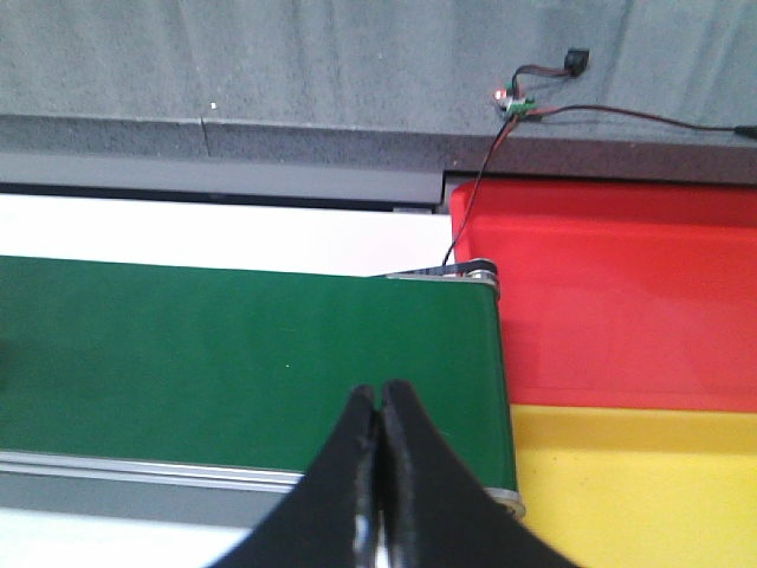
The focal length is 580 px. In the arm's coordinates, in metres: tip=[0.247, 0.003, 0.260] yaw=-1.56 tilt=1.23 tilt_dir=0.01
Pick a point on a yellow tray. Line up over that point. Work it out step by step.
Yellow tray: pixel (627, 488)
Going straight down, the gripper lands: below the picture
Error right in the picture ≈ 0.149 m
Error up in the picture ≈ 0.122 m
Picture right, in the arm's axes = (cos(yaw), sin(yaw)) = (cos(-1.56), sin(-1.56)) = (0.011, -1.000)
Picture up, in the arm's axes = (-sin(yaw), cos(yaw)) = (1.000, 0.011)
Move = error right × picture right + error up × picture up = 0.149 × (0.011, -1.000) + 0.122 × (1.000, 0.011) = (0.124, -0.148) m
Goal = tip + move = (0.247, 0.003) + (0.124, -0.148) = (0.371, -0.145) m
Distance to move = √(0.124² + (-0.148)²) = 0.193 m
Lined up already (within 0.02 m)? 0.193 ≥ 0.02, so no
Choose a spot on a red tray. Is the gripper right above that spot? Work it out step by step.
Red tray: pixel (629, 278)
Going straight down, the gripper lands: below the picture
Error right in the picture ≈ 0.213 m
Error up in the picture ≈ 0.312 m
Picture right, in the arm's axes = (cos(yaw), sin(yaw)) = (cos(-1.56), sin(-1.56)) = (0.011, -1.000)
Picture up, in the arm's axes = (-sin(yaw), cos(yaw)) = (1.000, 0.011)
Move = error right × picture right + error up × picture up = 0.213 × (0.011, -1.000) + 0.312 × (1.000, 0.011) = (0.314, -0.210) m
Goal = tip + move = (0.247, 0.003) + (0.314, -0.210) = (0.561, -0.207) m
Distance to move = √(0.314² + (-0.210)²) = 0.378 m
Lined up (within 0.02 m)? 0.378 ≥ 0.02, so no
